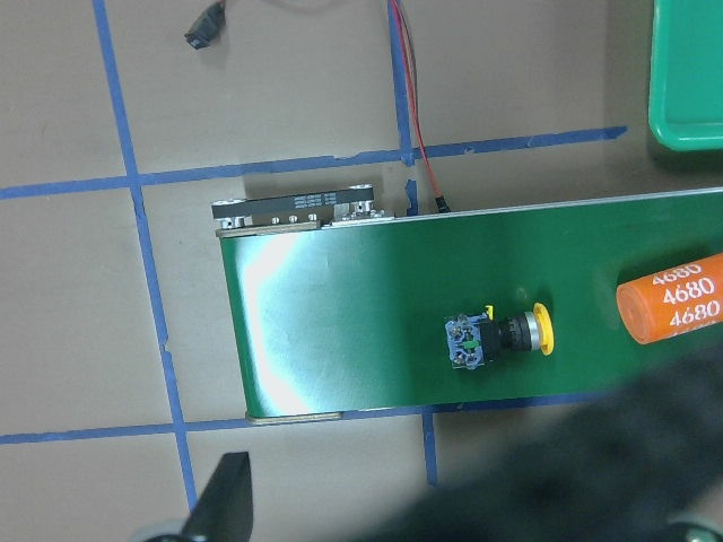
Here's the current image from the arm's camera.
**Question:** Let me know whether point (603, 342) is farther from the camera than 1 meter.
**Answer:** no

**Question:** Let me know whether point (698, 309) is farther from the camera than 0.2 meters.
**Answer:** yes

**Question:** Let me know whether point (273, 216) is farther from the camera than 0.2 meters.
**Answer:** yes

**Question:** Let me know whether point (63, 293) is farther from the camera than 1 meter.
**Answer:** no

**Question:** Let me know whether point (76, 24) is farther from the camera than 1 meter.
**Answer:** no

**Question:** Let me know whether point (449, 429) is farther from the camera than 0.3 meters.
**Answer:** yes

